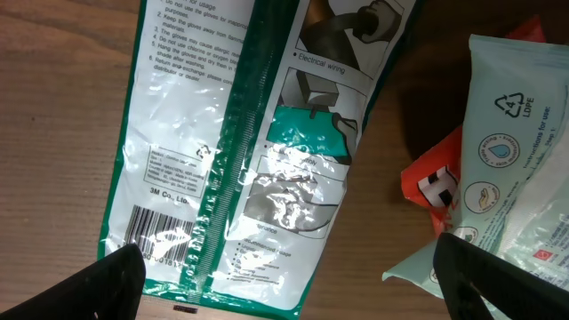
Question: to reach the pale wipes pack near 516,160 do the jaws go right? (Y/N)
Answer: Y

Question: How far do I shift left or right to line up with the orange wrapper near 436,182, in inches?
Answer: That's 2.9 inches to the right.

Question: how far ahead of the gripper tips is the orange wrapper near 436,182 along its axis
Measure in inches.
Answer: 2.0 inches more.

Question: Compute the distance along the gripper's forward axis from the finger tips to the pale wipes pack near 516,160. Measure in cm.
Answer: 2.6 centimetres.

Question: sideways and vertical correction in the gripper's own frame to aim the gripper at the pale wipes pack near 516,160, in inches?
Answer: It's 3.5 inches to the right and 1.0 inches up in the gripper's frame.

